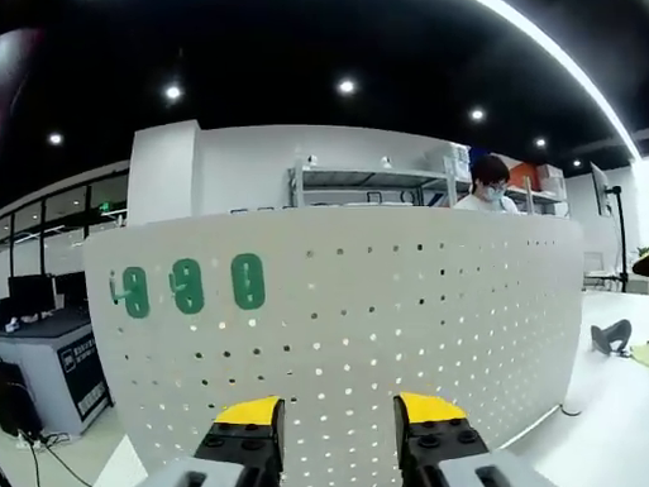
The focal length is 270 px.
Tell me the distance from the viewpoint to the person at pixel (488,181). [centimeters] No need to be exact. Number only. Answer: 131
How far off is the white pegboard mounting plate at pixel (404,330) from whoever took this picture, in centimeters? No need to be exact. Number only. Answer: 23
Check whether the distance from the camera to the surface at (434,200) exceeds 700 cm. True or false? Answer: false
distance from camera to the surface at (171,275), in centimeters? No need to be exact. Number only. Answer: 19
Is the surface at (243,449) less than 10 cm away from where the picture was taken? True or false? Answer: true
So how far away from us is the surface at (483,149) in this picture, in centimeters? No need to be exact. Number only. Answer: 355
